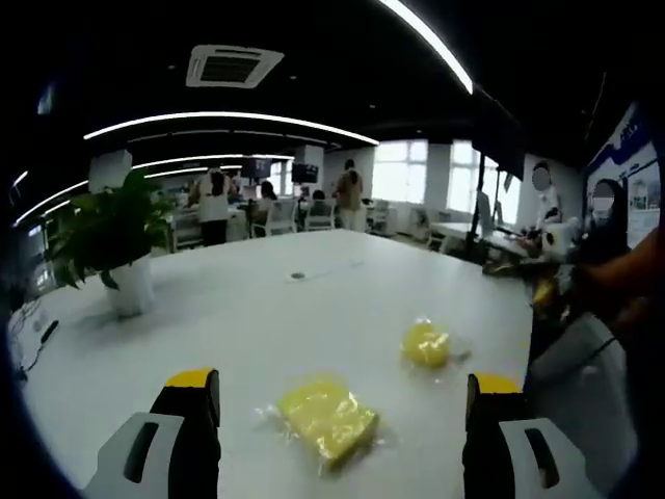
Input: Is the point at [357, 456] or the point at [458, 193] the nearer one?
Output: The point at [357, 456] is in front.
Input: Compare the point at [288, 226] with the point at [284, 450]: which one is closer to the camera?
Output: The point at [284, 450], it seems.
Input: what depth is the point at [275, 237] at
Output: It's 1.103 meters away.
